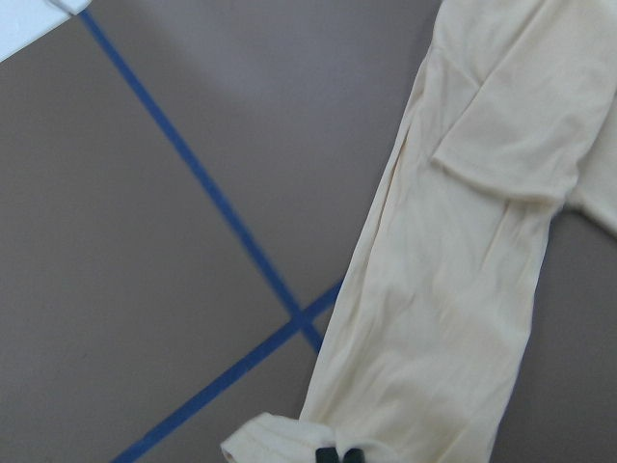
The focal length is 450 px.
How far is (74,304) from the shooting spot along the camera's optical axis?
0.349 m

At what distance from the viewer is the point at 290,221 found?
0.349m

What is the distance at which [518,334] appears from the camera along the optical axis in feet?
0.964

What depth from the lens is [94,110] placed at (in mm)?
417

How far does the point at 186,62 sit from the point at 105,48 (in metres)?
0.092

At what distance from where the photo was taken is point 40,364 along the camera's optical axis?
336 millimetres

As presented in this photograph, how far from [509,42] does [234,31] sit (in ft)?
0.816

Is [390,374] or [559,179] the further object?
[559,179]

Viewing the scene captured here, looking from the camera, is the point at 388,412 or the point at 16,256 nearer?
the point at 388,412

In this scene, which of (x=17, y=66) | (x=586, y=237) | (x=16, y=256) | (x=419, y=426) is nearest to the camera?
(x=419, y=426)

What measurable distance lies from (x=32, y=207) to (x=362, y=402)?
0.320 meters

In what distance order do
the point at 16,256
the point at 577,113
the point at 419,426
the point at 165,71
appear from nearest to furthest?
the point at 419,426, the point at 577,113, the point at 16,256, the point at 165,71

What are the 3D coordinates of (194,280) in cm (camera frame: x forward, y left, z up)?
(34.3, 8.8, -3.5)

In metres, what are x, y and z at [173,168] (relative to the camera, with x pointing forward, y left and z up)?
(0.382, 0.116, 0.056)

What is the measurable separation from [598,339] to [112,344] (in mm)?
336

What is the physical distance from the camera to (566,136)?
342 millimetres

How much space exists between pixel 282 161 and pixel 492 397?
230mm

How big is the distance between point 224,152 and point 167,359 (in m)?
0.172

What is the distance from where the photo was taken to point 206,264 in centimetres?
34.6

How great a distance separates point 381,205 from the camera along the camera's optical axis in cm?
34.1

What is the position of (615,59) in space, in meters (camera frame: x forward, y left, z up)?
(0.360, -0.248, 0.141)

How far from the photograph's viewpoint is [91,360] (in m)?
0.331

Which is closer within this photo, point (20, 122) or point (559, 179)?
point (559, 179)
